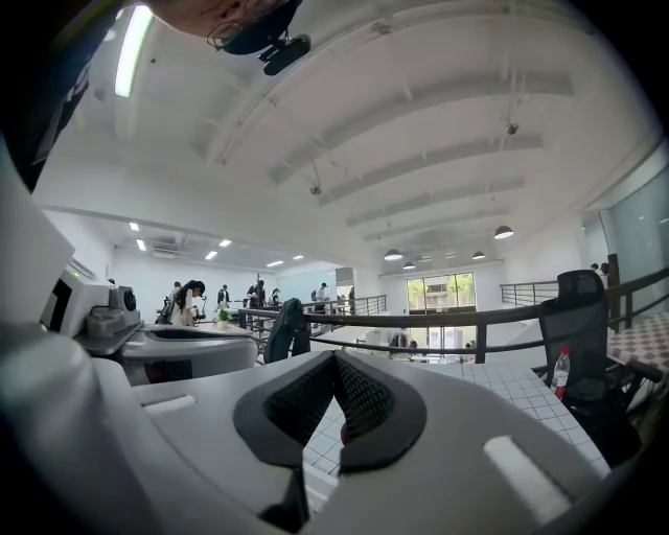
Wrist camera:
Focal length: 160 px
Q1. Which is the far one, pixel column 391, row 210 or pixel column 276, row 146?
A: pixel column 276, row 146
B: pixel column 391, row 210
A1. B

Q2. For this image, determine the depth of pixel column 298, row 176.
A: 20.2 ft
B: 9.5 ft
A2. B

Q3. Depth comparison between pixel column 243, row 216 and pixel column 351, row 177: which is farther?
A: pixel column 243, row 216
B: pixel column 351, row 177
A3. B

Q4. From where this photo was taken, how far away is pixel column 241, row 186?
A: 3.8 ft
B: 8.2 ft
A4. B

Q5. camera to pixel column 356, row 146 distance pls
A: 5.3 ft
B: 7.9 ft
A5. B

